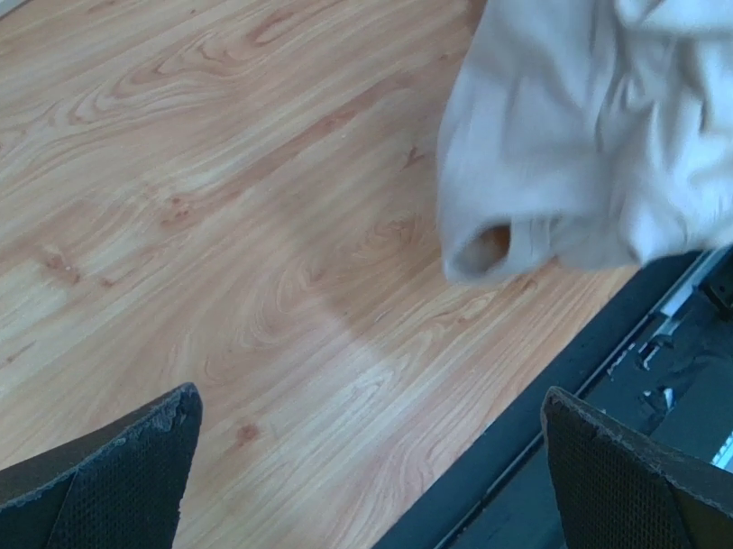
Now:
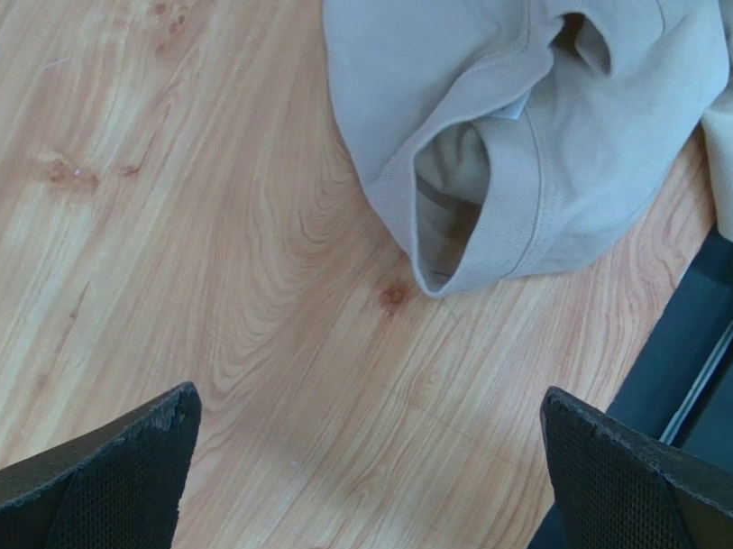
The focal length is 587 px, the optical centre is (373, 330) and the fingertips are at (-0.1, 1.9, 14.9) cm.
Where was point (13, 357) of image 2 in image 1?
out of view
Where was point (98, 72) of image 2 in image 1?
[116, 217]
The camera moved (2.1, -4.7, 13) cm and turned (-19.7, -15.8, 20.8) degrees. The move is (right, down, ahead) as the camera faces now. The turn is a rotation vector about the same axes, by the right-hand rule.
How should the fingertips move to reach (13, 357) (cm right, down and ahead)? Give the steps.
Same point in image 1: out of view, so can't triangulate
Depth ≈ 29.1 cm
Right of the camera ≈ -18.0 cm
Down from the camera ≈ 1.4 cm
Offset = (right, down, depth) - fingertips = (-18.0, 1.4, 29.1) - (-0.1, 1.9, 14.9) = (-17.9, -0.5, 14.2) cm
Between the fingers? no
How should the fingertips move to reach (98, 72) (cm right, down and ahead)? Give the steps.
Same point in image 1: (116, 217)
Lens distortion: small
Without the rotation = (116, 217) rotated by (19.7, 15.8, -20.8) degrees = (214, 86)
Parallax in x = 214 - 98 = 116 px
Pixels from centre = 214 - 373 = -159 px
Depth = (focal length * move right - pixels from centre * move ahead) / parallax = (587 * 2.1 - (-159) * 13) / 116 = (1232.7 - (-2067)) / 116 = 3299.7 / 116 = 28.4 cm
Right of the camera ≈ -13.4 cm
Down from the camera ≈ -12.6 cm
Offset = (right, down, depth) - fingertips = (-13.4, -12.6, 28.4) - (-0.1, 1.9, 14.9) = (-13.3, -14.5, 13.5) cm
Between the fingers? no
